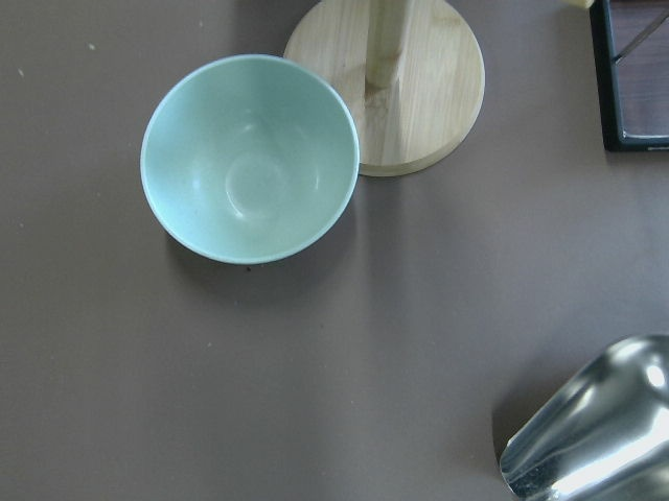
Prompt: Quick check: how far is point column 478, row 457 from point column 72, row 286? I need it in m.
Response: About 0.303 metres

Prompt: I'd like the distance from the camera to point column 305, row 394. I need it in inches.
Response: About 12.9 inches

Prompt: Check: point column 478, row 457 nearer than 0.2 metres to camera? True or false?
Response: False

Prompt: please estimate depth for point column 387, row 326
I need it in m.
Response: About 0.334 metres

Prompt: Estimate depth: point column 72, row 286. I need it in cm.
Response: About 34.3 centimetres

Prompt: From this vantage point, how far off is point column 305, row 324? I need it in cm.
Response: About 33.6 centimetres

